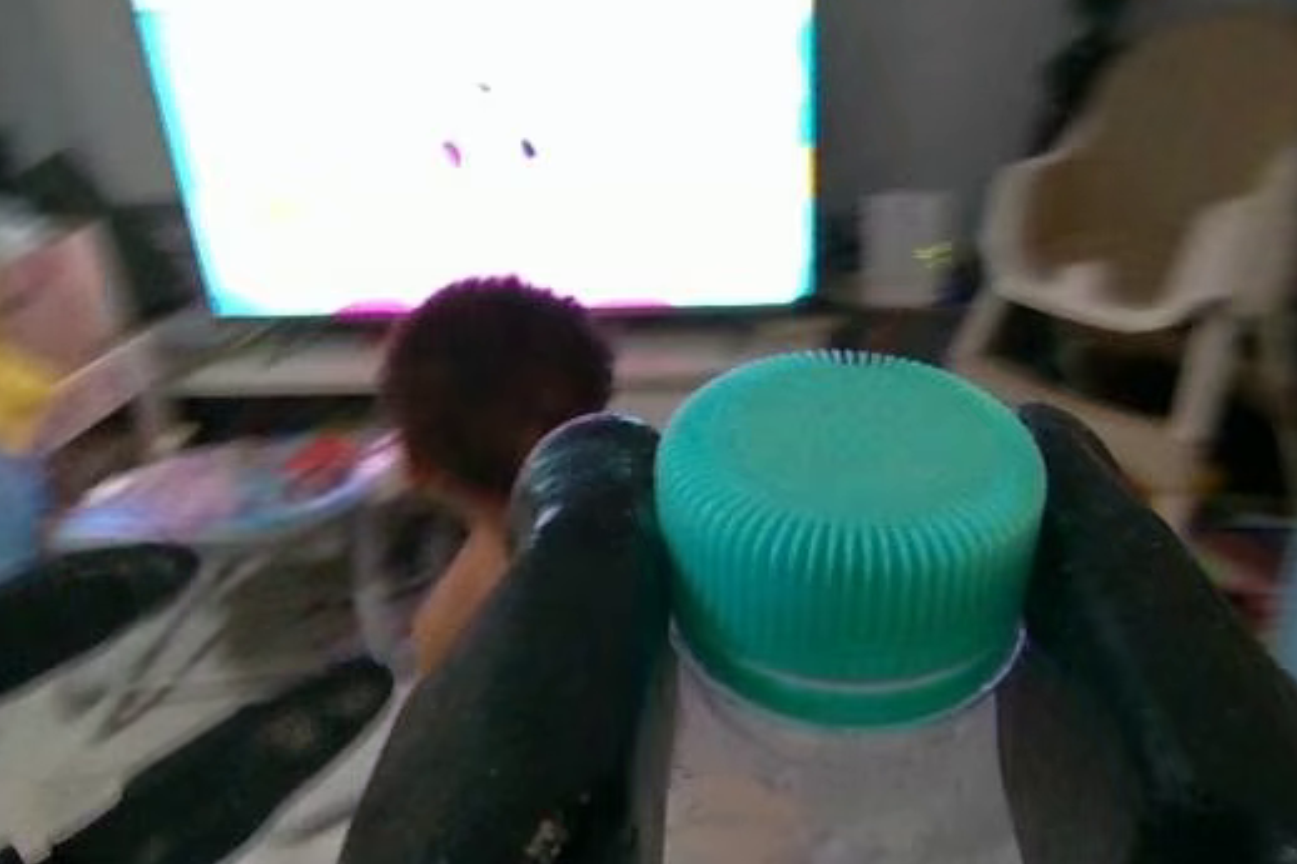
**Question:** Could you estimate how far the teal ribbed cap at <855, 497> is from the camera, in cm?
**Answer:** About 7 centimetres from the camera.

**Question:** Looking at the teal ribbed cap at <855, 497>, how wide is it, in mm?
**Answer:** About 27 millimetres.

